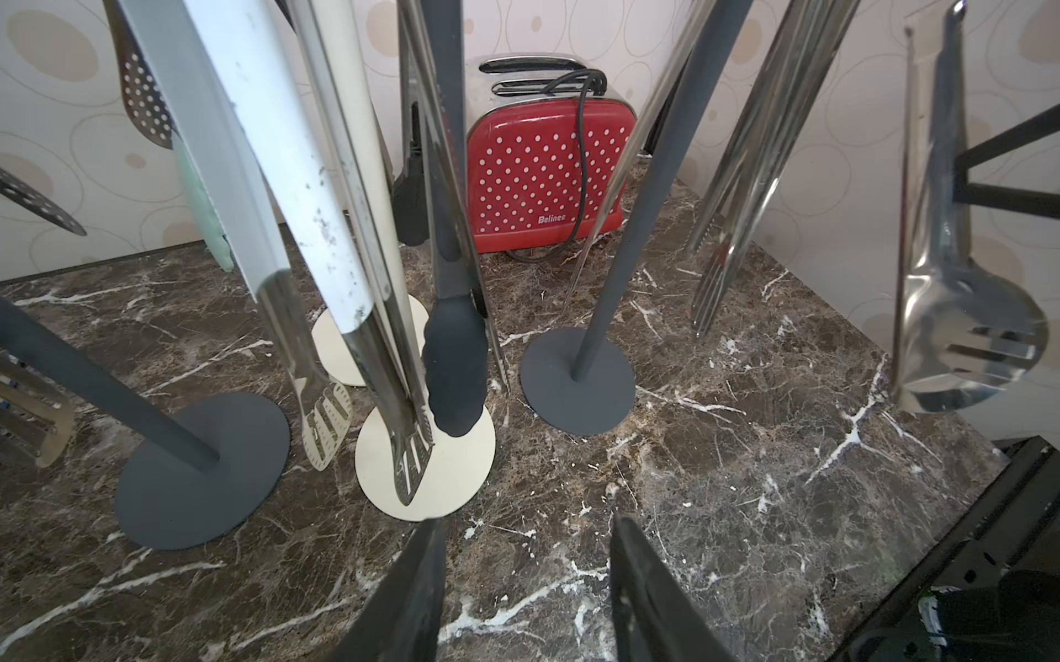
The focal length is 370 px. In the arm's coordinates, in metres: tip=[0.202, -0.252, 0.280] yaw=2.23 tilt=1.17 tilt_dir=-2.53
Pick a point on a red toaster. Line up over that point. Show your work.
Red toaster: at (524, 164)
Where the gripper would land: (485, 623)
Offset right in the picture ≈ 0.014 m
Offset up in the picture ≈ 0.425 m
Picture right, in the arm's axes = (cos(yaw), sin(yaw)) = (cos(2.23), sin(2.23)) = (-0.612, 0.790)
Picture up, in the arm's axes = (-sin(yaw), cos(yaw)) = (-0.790, -0.612)
Move = offset right · picture right + offset up · picture up = 0.014 · (-0.612, 0.790) + 0.425 · (-0.790, -0.612) = (-0.344, -0.249) m
Goal = tip + move = (0.202, -0.252) + (-0.344, -0.249) = (-0.142, -0.501) m
Distance to move = √((-0.344)² + (-0.249)²) = 0.425 m
Lined up already (within 0.02 m)? 0.425 ≥ 0.02, so no
